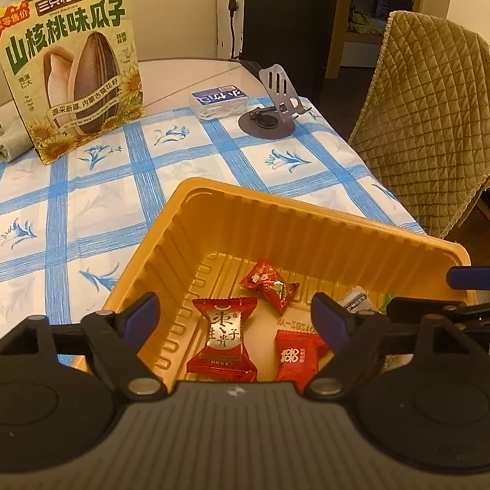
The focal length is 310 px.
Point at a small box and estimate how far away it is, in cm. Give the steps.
Pixel: (219, 101)
Endpoints: (190, 108), (248, 97)
Size in the image = sqrt((248 - 190)**2 + (108 - 97)**2) = 59 px
Physical size ~ 9.2 cm
Depth = focal length * physical size / size in the image = 310 * 9.2 / 59 = 48.3 cm
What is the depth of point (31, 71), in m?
0.289
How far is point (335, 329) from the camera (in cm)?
11.2
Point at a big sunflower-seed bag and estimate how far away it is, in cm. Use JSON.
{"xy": [71, 58], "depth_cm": 32.2}
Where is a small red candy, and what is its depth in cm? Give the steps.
Pixel: (270, 285)
Endpoints: (250, 271), (290, 300)
Size in the image = sqrt((290 - 250)**2 + (300 - 271)**2) = 49 px
Physical size ~ 4.3 cm
Depth = focal length * physical size / size in the image = 310 * 4.3 / 49 = 27.2 cm
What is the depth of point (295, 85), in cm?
88.9
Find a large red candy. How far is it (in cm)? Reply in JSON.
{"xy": [223, 339], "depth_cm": 20.9}
